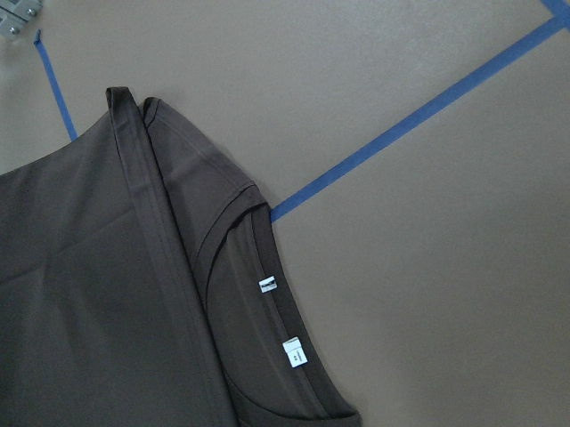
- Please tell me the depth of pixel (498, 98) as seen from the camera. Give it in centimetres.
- 27.2 centimetres
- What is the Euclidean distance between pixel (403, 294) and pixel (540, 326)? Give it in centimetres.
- 8.1 centimetres
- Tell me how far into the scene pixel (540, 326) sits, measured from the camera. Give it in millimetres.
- 248 millimetres
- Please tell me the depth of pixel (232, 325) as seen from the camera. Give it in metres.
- 0.330 metres
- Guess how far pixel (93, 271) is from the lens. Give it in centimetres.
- 39.9 centimetres
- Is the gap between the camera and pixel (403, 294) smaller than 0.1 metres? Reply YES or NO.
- NO
